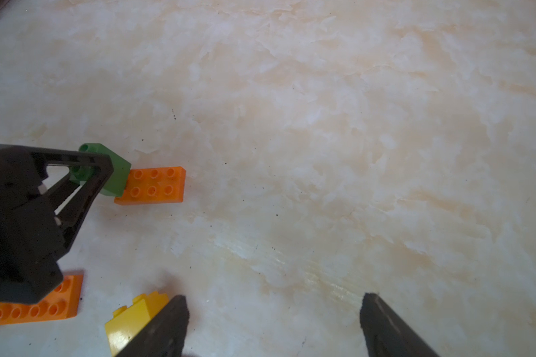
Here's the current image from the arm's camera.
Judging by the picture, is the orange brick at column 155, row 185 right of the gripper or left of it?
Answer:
Left.
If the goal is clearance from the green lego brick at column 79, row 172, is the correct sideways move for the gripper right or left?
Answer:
Right.
